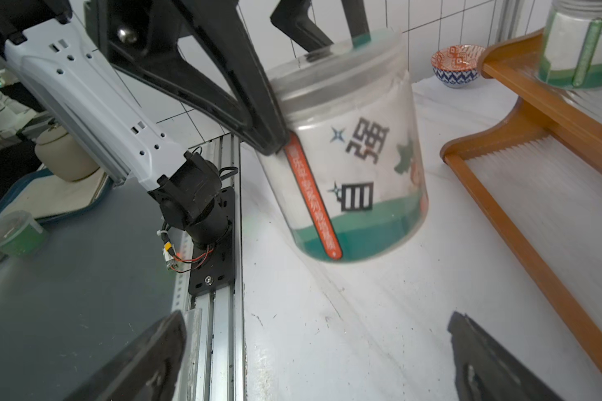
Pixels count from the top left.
TCP to the jar seen at (355, 166) along tool axis	2.7 cm.
the jar seen at (355, 166) horizontal side vs hand	Right.
